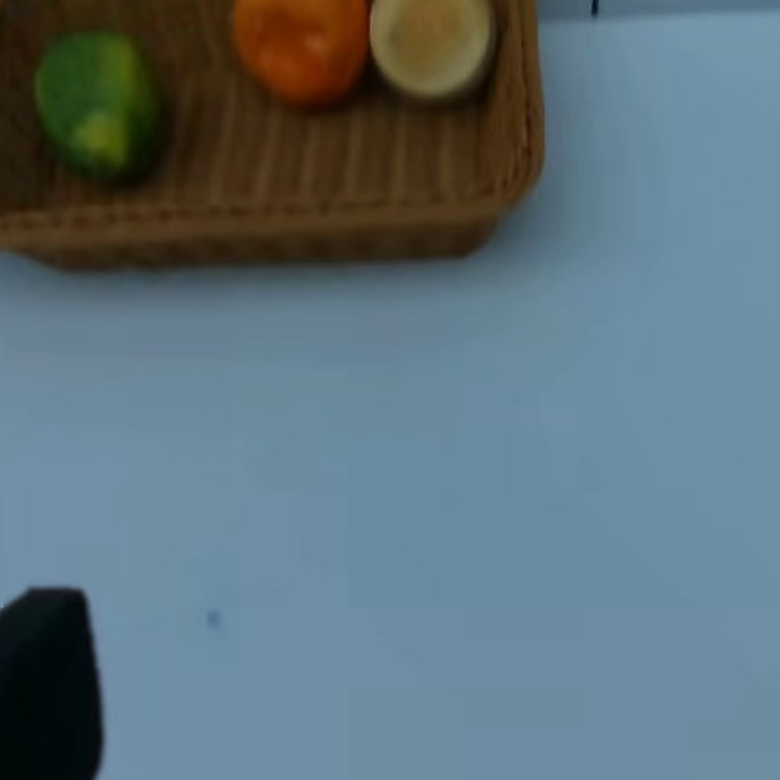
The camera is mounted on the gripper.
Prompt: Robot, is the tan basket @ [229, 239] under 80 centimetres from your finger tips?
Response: yes

